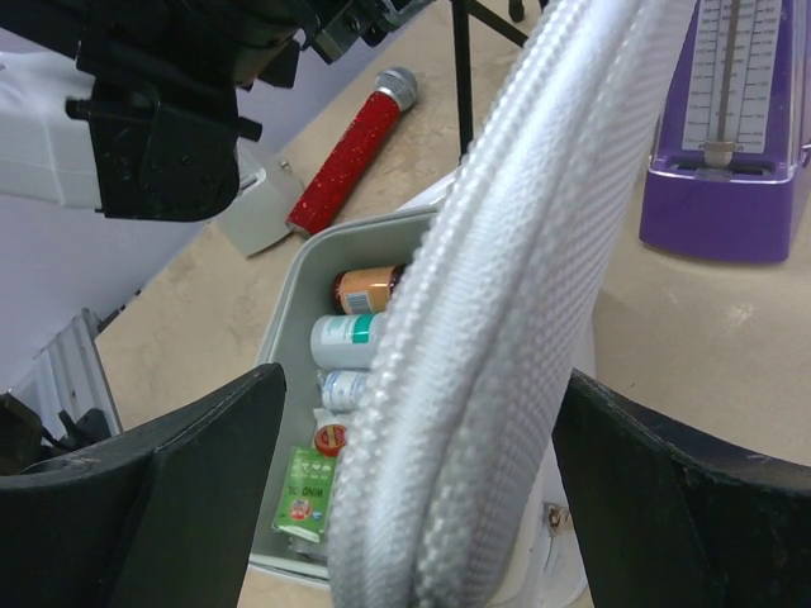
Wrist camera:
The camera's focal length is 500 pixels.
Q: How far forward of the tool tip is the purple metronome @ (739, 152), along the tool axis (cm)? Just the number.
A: 17.0
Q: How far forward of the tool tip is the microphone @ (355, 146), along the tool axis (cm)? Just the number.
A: 40.1
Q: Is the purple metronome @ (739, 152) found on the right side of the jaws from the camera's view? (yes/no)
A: Yes
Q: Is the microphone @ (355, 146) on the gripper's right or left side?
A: left
